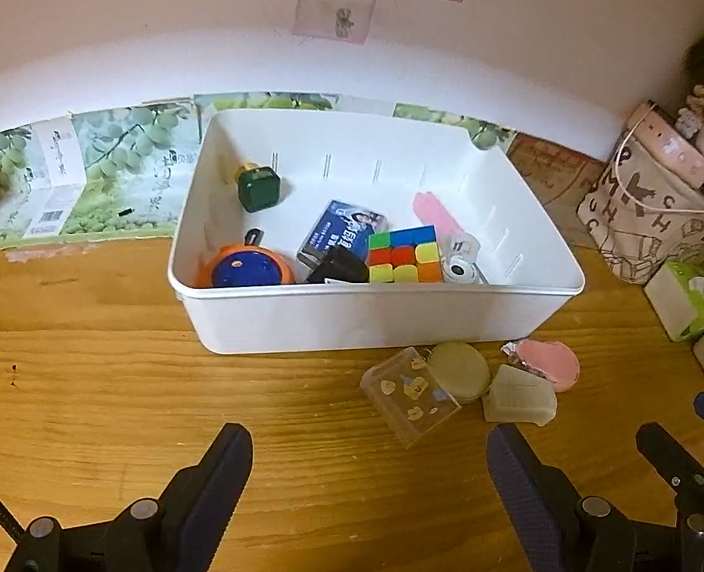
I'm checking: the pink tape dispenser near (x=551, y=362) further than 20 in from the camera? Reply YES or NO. NO.
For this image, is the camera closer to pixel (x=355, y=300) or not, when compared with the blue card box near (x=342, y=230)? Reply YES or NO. YES.
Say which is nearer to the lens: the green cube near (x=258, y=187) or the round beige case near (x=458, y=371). round beige case
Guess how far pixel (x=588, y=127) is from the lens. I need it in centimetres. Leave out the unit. 41.3
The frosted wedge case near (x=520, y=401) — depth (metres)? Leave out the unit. 0.266
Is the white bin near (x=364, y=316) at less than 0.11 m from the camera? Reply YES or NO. NO.
